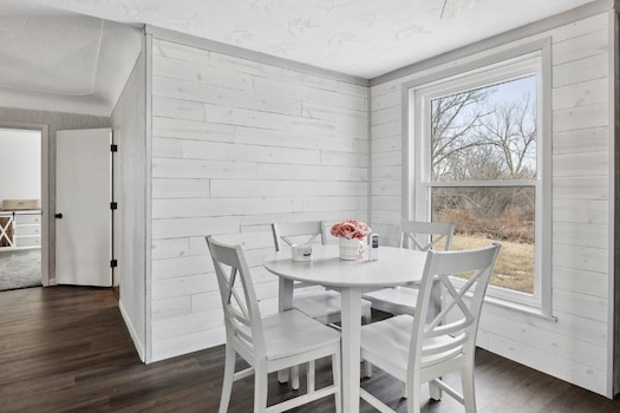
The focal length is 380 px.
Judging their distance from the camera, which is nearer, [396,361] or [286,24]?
[396,361]

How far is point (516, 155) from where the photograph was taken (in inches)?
108

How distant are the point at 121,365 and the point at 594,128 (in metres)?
3.38

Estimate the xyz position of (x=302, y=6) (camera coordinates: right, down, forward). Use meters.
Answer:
(-0.04, -1.23, 2.27)

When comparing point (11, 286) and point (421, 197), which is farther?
point (11, 286)

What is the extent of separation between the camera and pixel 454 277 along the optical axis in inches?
123

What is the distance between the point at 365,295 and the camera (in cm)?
250

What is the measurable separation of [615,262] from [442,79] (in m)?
1.79

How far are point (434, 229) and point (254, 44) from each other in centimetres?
193

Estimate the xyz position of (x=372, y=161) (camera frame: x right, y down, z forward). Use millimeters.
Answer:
(629, -462, 3781)

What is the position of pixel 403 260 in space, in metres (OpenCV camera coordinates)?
(0.53, 0.30, 2.15)

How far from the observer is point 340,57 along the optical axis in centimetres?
315

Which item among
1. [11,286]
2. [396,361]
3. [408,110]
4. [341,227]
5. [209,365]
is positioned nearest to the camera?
[396,361]

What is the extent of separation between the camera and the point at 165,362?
2622 millimetres

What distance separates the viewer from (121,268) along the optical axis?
389 centimetres

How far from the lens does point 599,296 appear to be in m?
2.25

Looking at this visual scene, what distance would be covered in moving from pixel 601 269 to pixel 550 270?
275mm

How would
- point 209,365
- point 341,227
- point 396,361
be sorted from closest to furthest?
point 396,361
point 341,227
point 209,365

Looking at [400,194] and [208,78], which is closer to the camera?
[208,78]

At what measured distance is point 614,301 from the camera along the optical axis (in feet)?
7.24

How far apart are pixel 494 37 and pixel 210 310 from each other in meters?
2.94

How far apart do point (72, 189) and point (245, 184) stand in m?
2.88

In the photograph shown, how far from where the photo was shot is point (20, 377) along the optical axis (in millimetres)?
2389
